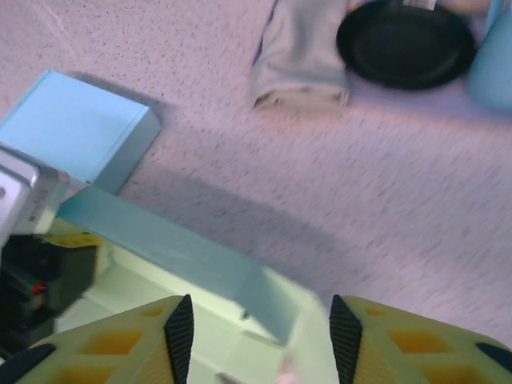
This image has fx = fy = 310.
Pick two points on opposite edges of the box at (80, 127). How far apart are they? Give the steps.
True size: about 15.7 cm
Endpoints: (22, 98), (141, 157)
Apparent size = sqrt((141 - 22)^2 + (157 - 98)^2) = 133 px
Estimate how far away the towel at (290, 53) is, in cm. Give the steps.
True size: about 9.2 cm
Endpoints: (259, 54), (337, 53)
Apparent size = sqrt((337 - 259)^2 + (54 - 53)^2) = 78 px
Depth = focal length * true size / apparent size = 310 * 9.2 / 78 = 36.6 cm
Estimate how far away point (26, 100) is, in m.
0.355
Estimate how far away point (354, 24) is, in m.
0.373
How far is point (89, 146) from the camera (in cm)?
32.0
